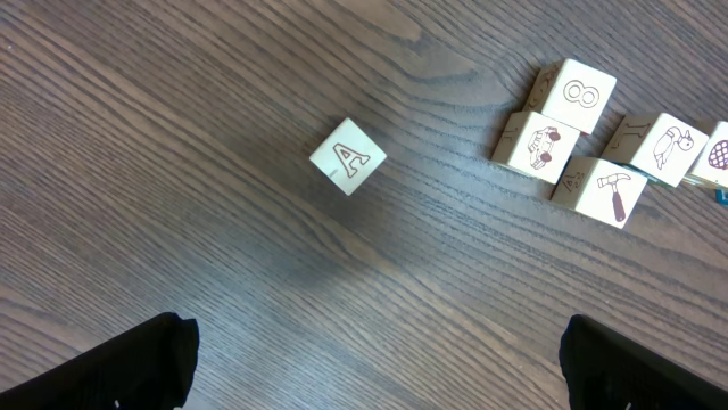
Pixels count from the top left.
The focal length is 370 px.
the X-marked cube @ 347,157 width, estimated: 0.029 meters
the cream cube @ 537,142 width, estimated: 0.036 meters
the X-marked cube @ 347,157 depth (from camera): 0.193 meters
